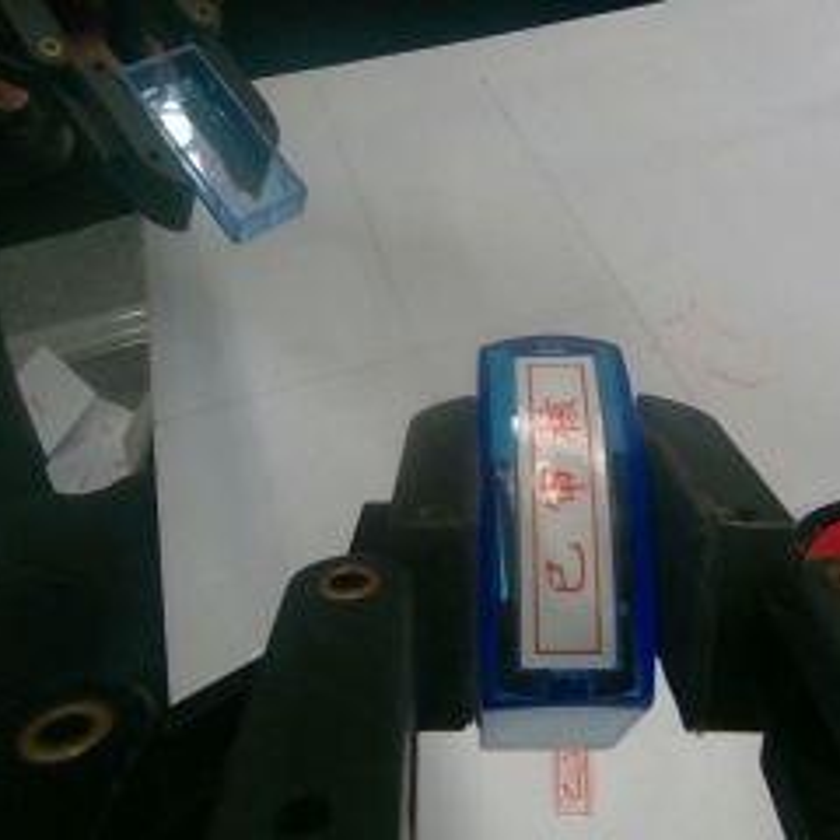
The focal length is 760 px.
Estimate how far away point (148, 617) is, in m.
0.278
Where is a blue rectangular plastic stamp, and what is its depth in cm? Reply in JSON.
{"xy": [250, 187], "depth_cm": 19.4}
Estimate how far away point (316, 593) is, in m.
0.068
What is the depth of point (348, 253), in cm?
35.4
